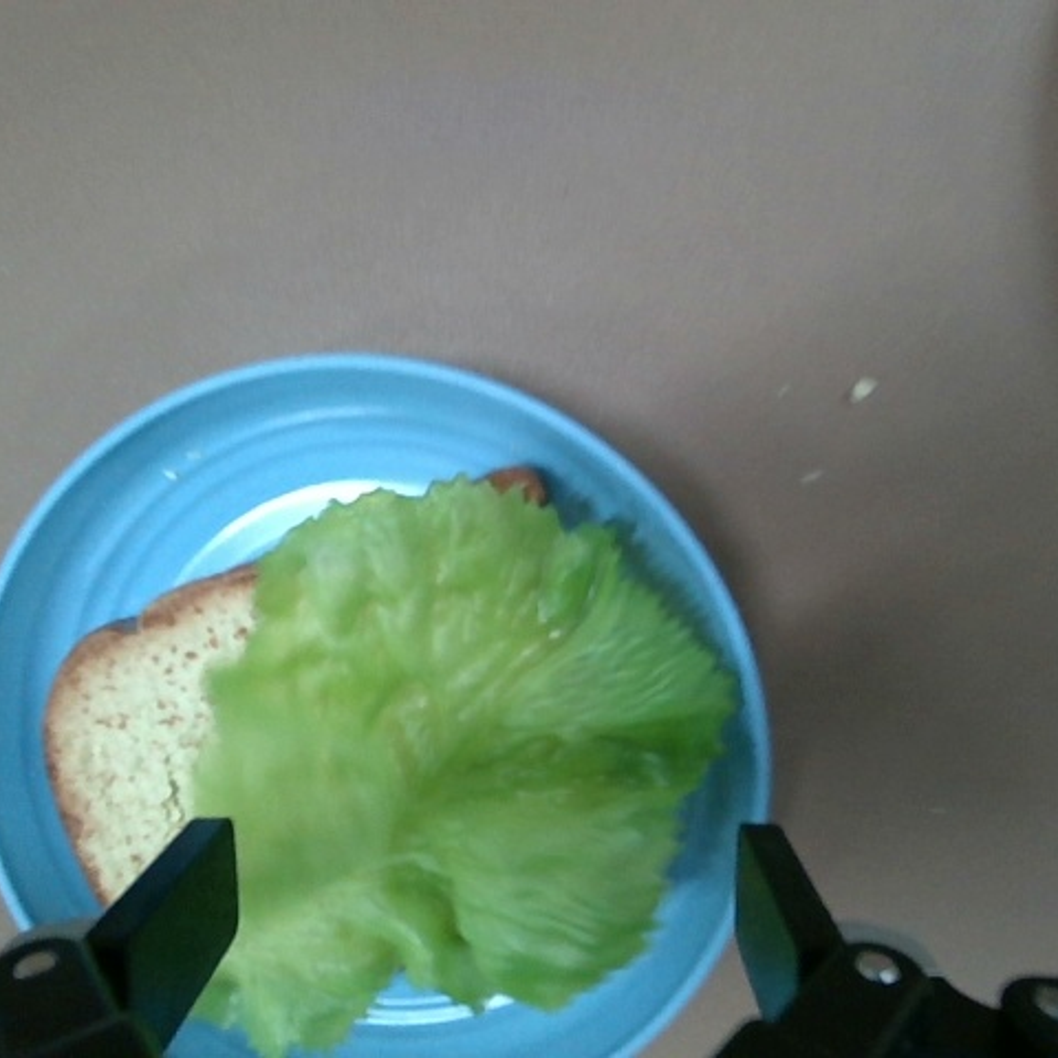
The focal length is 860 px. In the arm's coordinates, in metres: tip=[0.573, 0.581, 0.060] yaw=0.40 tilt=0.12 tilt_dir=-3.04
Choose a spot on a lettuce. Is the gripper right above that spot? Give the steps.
Lettuce: at (461, 730)
Where the gripper would land: (510, 804)
Gap right in the image: about -0.010 m
Gap up in the image: about 0.016 m
Image right, in the arm's axes = (cos(yaw), sin(yaw)) = (cos(0.40), sin(0.40)) = (0.921, 0.389)
Image up, in the arm's axes = (-sin(yaw), cos(yaw)) = (-0.389, 0.921)
Move = gap right * image right + gap up * image up = -0.010 * (0.921, 0.389) + 0.016 * (-0.389, 0.921) = (-0.015, 0.011) m
Goal = tip + move = (0.573, 0.581) + (-0.015, 0.011) = (0.558, 0.592) m
Distance to move = sqrt((-0.015)^2 + 0.011^2) = 0.019 m
Lined up (within 0.02 m)? 0.019 < 0.02, so yes
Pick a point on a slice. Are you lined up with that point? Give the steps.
Slice: at (135, 710)
Where the gripper would land: (510, 804)
Gap right in the image: about -0.096 m
Gap up in the image: about 0.014 m
Image right, in the arm's axes = (cos(yaw), sin(yaw)) = (cos(0.40), sin(0.40)) = (0.921, 0.389)
Image up, in the arm's axes = (-sin(yaw), cos(yaw)) = (-0.389, 0.921)
Move = gap right * image right + gap up * image up = -0.096 * (0.921, 0.389) + 0.014 * (-0.389, 0.921) = (-0.094, -0.024) m
Goal = tip + move = (0.573, 0.581) + (-0.094, -0.024) = (0.479, 0.557) m
Distance to move = sqrt((-0.094)^2 + (-0.024)^2) = 0.097 m
Lined up (within 0.02 m)? 0.097 >= 0.02, so no
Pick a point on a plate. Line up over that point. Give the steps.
Plate: at (73, 541)
Where the gripper would land: (510, 804)
Gap right in the image: about -0.115 m
Gap up in the image: about 0.055 m
Image right, in the arm's axes = (cos(yaw), sin(yaw)) = (cos(0.40), sin(0.40)) = (0.921, 0.389)
Image up, in the arm's axes = (-sin(yaw), cos(yaw)) = (-0.389, 0.921)
Move = gap right * image right + gap up * image up = -0.115 * (0.921, 0.389) + 0.055 * (-0.389, 0.921) = (-0.127, 0.006) m
Goal = tip + move = (0.573, 0.581) + (-0.127, 0.006) = (0.446, 0.587) m
Distance to move = sqrt((-0.127)^2 + 0.006^2) = 0.127 m
Lined up before moving (within 0.02 m)? 0.127 >= 0.02, so no
